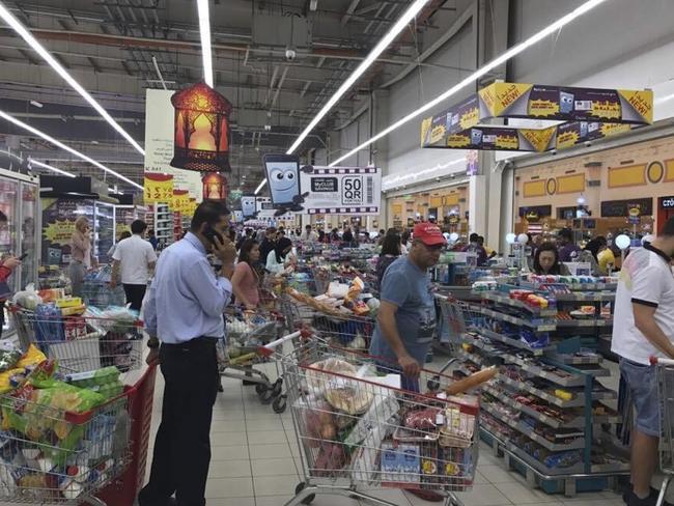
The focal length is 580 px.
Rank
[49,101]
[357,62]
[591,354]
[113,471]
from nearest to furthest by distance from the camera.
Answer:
[113,471] → [591,354] → [357,62] → [49,101]

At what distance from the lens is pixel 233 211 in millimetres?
43000

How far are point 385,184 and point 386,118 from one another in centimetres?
270

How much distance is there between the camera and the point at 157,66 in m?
17.0

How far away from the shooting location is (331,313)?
5312 mm

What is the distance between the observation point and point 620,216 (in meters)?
11.3

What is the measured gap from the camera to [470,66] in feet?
52.3

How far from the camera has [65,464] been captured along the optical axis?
2568 mm

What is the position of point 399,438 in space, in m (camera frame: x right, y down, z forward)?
(0.29, 0.86, 2.72)

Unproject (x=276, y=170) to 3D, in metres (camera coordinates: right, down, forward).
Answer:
(-1.25, -1.70, 12.05)

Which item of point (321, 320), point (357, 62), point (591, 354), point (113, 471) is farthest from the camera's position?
point (357, 62)

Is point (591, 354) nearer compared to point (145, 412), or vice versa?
point (145, 412)

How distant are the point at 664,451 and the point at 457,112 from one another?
7019mm

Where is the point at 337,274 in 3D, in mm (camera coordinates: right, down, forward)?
(8, 326, 8969)

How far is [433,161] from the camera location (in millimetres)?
19188

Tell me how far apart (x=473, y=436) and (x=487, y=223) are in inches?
530

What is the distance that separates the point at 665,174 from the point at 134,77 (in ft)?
57.2

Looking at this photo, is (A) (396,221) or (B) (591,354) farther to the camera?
(A) (396,221)

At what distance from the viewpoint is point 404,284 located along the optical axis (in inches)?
136

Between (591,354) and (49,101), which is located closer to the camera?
(591,354)

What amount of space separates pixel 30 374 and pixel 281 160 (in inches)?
380

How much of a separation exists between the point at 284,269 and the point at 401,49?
40.8 feet

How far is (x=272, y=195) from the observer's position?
12102mm
